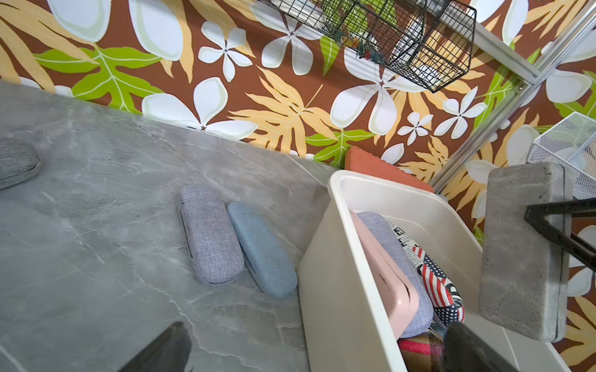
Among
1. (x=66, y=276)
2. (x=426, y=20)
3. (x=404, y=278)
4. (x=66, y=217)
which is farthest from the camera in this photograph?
(x=426, y=20)

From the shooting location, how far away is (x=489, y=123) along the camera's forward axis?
27.82 inches

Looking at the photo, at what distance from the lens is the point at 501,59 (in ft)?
1.863

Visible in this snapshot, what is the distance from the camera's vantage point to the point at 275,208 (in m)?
0.493

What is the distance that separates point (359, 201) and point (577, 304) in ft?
1.815

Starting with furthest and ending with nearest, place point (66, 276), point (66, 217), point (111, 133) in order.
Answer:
point (111, 133), point (66, 217), point (66, 276)

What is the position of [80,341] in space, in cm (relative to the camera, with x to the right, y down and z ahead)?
(-20.9, 14.1, 26.3)

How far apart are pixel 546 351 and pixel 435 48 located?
53.8 centimetres

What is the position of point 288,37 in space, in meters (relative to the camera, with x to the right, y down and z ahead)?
(-0.016, -0.266, 0.503)

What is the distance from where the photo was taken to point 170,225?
1.265 feet

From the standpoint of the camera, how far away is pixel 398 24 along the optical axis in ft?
1.687

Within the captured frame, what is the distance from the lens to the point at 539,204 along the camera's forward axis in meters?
0.230

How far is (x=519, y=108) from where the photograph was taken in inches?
26.07

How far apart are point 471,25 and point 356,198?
0.439m

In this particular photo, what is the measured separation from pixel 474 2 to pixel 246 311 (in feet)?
2.216

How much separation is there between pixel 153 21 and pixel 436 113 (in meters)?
0.656

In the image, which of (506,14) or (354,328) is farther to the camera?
(506,14)

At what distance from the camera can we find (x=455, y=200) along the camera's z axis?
79.6 cm

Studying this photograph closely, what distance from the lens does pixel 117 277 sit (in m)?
0.314

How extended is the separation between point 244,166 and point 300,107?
7.38 inches

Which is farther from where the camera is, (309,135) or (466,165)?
(466,165)

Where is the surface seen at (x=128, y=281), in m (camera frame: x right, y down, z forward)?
(-0.195, 0.105, 0.314)

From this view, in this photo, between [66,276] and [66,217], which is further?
[66,217]
